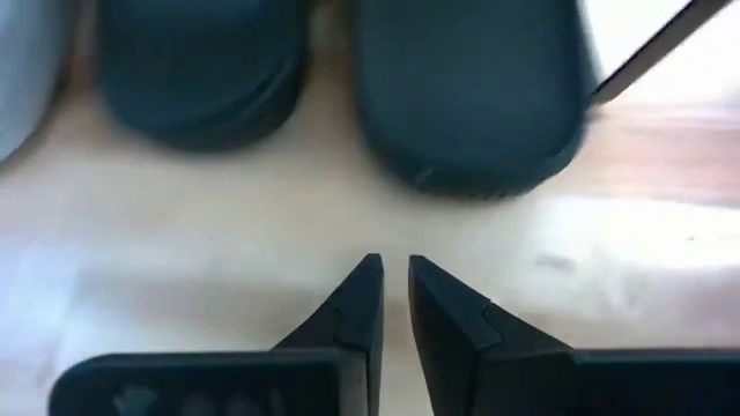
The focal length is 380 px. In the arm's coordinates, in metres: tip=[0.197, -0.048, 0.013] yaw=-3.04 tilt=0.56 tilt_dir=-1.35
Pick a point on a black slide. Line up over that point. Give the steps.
Black slide: at (201, 59)
Where the gripper would land: (404, 275)
Gap right in the picture ~ -0.073 m
Gap up in the picture ~ 0.079 m
Picture right, in the arm's axes = (cos(yaw), sin(yaw)) = (cos(-3.04), sin(-3.04)) = (-0.995, -0.101)
Picture up, in the arm's axes = (-sin(yaw), cos(yaw)) = (0.101, -0.995)
Move = gap right * picture right + gap up * picture up = -0.073 * (-0.995, -0.101) + 0.079 * (0.101, -0.995) = (0.081, -0.071) m
Goal = tip + move = (0.197, -0.048) + (0.081, -0.071) = (0.278, -0.119) m
Length of the move = sqrt(0.081**2 + (-0.071)**2) = 0.108 m
Already lined up (within 0.02 m)? 0.108 >= 0.02, so no
